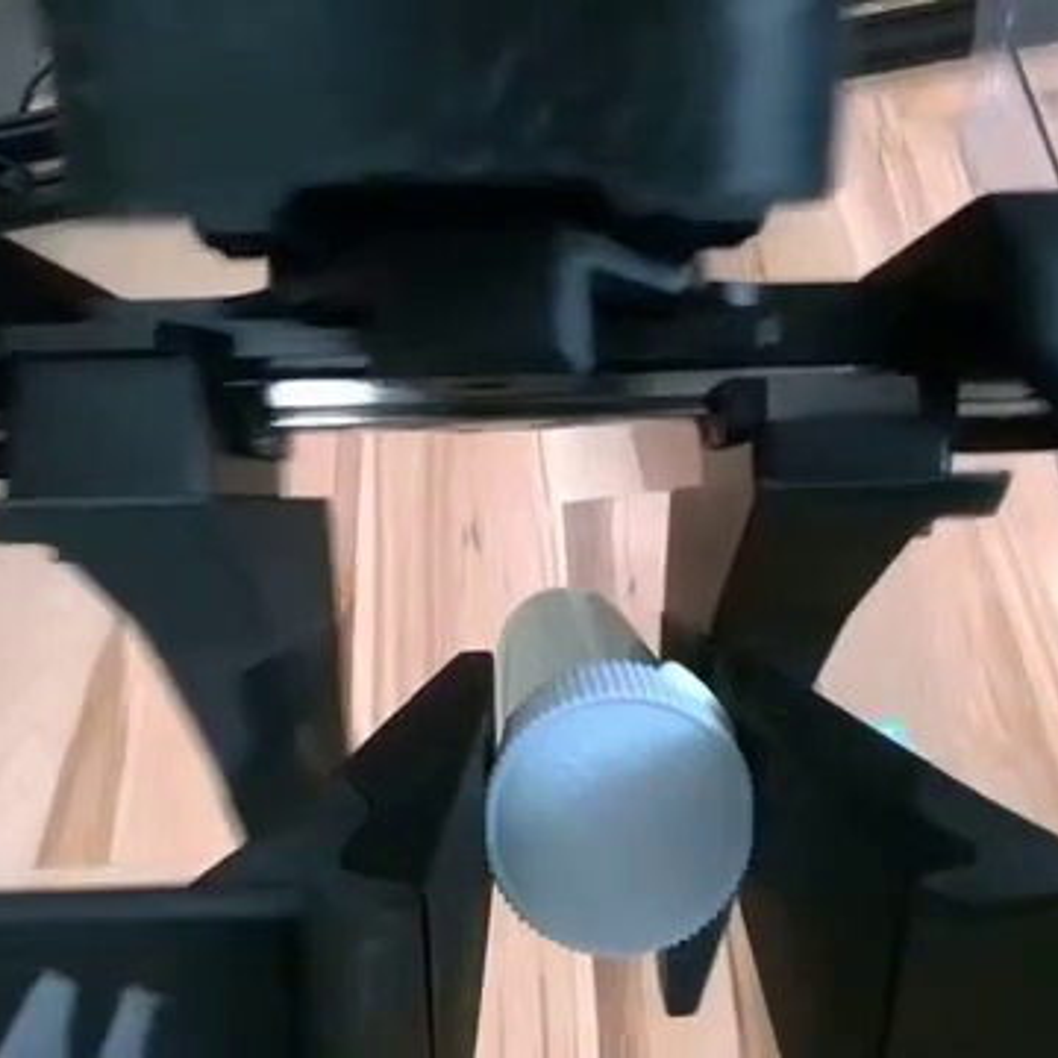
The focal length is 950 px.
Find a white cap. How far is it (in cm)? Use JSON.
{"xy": [618, 792], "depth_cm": 8.6}
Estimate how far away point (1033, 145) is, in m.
0.431
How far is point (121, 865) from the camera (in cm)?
35.6
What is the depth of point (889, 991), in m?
0.062
